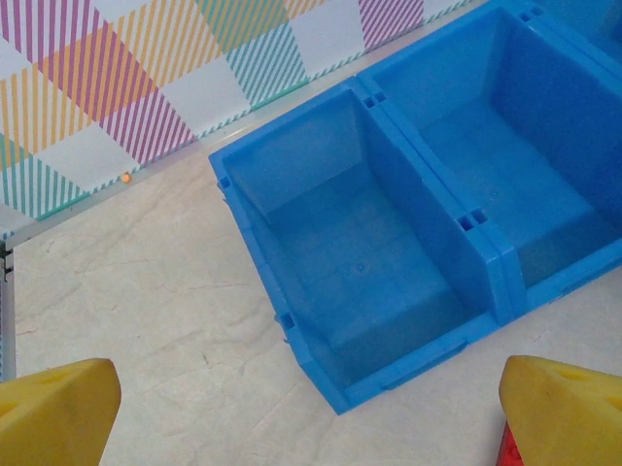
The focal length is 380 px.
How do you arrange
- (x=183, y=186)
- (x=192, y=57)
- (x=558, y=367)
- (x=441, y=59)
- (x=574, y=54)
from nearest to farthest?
(x=558, y=367), (x=574, y=54), (x=441, y=59), (x=192, y=57), (x=183, y=186)

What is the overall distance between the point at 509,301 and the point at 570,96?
18.4 centimetres

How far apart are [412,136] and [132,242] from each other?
0.352 metres

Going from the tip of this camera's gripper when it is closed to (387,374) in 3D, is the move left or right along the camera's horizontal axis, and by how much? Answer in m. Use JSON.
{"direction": "right", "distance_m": 0.062}

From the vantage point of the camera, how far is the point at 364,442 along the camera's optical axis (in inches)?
12.73

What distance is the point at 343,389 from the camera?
293mm

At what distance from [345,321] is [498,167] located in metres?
0.223

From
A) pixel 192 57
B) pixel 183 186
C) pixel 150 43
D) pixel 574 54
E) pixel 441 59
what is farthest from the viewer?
pixel 183 186

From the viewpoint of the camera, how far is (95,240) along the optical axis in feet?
1.588

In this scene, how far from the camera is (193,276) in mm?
429

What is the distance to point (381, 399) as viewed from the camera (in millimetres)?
334

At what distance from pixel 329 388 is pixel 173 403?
19.2cm

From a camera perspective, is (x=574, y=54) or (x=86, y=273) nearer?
(x=574, y=54)

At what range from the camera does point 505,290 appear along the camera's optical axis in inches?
10.48

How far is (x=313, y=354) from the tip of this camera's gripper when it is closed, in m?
0.173

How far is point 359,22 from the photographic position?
48.4 centimetres

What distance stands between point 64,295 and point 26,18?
0.298 meters

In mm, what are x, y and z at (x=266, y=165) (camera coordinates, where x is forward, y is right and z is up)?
(370, -37, 67)

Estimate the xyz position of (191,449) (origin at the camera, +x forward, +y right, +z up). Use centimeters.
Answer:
(35.4, -10.6, -20.1)

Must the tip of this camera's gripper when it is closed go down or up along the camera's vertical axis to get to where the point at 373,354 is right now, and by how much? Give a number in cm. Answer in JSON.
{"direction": "down", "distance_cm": 7.5}

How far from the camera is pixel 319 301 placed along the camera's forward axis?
37.9 cm

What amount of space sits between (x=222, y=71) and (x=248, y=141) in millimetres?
181

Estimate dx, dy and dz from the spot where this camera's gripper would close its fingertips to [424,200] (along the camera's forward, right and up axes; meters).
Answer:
(0.211, 0.094, 0.062)

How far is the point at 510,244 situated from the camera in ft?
0.826

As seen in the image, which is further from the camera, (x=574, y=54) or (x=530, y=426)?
(x=574, y=54)

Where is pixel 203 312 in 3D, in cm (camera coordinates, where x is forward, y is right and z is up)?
(40.8, -10.9, -8.3)
